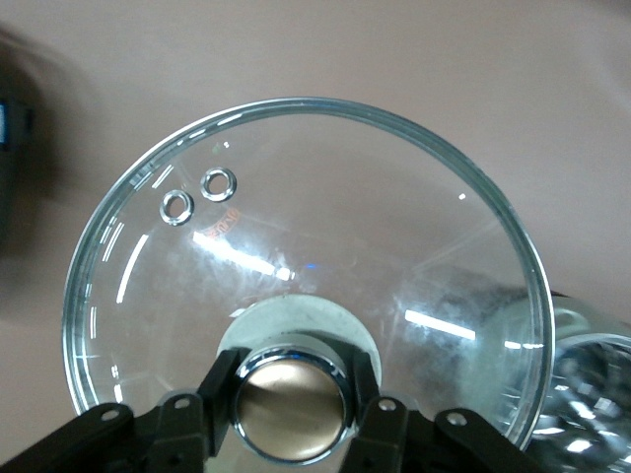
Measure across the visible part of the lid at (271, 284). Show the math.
Physical span ≈ 25.4 cm
Opposite edges: (65, 305), (538, 259)
Span in the image = √((538 − 65)² + (305 − 259)²) = 475 px
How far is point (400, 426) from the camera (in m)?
0.11
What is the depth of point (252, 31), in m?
0.49
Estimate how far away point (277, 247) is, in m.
0.24
